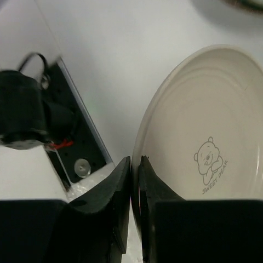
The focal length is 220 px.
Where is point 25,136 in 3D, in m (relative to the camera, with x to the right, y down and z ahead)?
(-0.117, 0.005, 0.246)

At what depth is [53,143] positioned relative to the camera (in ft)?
1.130

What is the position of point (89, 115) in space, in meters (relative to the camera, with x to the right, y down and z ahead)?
(-0.067, -0.025, 0.349)

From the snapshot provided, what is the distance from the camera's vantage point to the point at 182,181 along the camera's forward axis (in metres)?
0.165

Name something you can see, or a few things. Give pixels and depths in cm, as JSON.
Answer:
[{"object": "cream plate", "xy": [213, 126], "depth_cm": 17.6}]

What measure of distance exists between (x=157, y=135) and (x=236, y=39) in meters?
0.198

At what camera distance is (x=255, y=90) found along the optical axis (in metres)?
0.195

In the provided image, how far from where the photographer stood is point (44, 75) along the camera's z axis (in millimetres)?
387

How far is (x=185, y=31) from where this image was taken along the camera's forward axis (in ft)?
0.950

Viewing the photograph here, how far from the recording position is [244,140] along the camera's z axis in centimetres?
20.0

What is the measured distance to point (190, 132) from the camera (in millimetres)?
164

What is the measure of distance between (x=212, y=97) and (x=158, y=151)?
0.066 m

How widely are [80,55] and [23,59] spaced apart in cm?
13.0

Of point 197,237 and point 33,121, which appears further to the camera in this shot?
point 33,121

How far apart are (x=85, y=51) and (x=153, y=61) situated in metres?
0.121

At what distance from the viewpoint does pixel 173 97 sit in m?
0.153

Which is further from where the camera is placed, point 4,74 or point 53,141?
point 53,141

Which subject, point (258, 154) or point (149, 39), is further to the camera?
point (149, 39)
